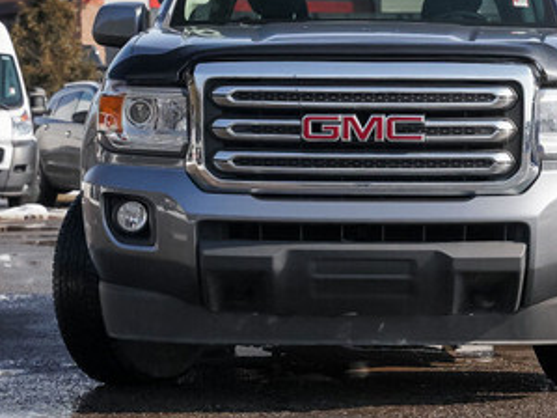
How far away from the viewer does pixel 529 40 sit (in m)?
6.40

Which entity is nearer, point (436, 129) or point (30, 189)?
point (436, 129)

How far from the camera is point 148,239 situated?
20.2 ft

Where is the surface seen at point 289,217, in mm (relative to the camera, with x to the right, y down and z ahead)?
(39, 29, 5902)

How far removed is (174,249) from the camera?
237 inches

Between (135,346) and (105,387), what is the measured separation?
240 millimetres

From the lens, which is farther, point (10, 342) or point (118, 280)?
point (10, 342)

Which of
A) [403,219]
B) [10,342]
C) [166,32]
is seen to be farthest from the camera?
[10,342]

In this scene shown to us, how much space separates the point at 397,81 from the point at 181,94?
79 cm

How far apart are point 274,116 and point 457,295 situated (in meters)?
0.91

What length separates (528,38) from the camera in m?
6.48

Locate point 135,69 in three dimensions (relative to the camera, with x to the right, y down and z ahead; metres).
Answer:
(-0.53, -0.51, 6.31)

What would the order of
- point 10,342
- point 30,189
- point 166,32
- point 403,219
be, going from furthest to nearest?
point 30,189 → point 10,342 → point 166,32 → point 403,219

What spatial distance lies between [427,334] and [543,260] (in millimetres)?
482

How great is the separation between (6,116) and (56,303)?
13.5 m

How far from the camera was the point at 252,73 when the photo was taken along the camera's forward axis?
6.05 m

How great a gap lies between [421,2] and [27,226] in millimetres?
10086

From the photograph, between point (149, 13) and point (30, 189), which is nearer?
point (149, 13)

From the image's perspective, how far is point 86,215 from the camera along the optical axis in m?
6.42

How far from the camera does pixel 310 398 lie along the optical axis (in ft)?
21.5

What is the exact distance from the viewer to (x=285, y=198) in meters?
5.99

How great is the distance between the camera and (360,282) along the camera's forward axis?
5858 mm

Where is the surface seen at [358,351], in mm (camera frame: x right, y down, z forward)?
(366, 650, 7814)
